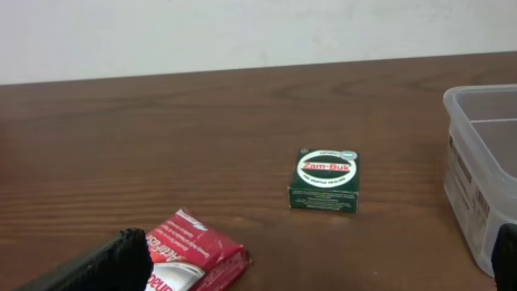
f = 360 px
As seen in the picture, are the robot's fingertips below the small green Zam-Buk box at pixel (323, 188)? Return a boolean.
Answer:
True.
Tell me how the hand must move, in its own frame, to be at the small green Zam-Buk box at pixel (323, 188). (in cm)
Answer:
1.0 cm right, 12.6 cm down and 18.9 cm forward.
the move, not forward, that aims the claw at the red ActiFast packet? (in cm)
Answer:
7.7 cm left and 12.5 cm down.
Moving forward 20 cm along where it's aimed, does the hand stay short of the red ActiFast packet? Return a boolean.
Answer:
False
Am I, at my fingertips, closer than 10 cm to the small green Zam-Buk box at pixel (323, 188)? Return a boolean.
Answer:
False
